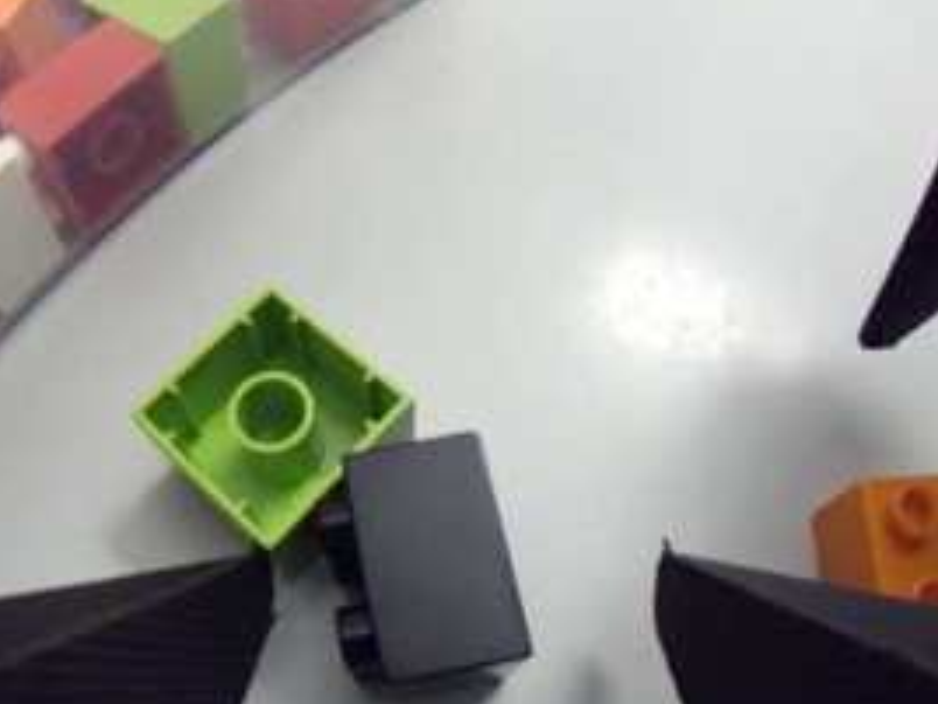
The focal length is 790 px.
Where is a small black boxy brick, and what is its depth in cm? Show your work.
Pixel: (425, 558)
Edges: (389, 444), (443, 679)
Size in pixels = sqrt((443 - 389)^2 + (679 - 444)^2) = 241 px
True size ≈ 3.1 cm
Depth = focal length * true size / size in pixels = 790 * 3.1 / 241 = 10.2 cm
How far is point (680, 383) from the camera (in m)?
0.148
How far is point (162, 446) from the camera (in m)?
0.111
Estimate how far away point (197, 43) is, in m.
0.140
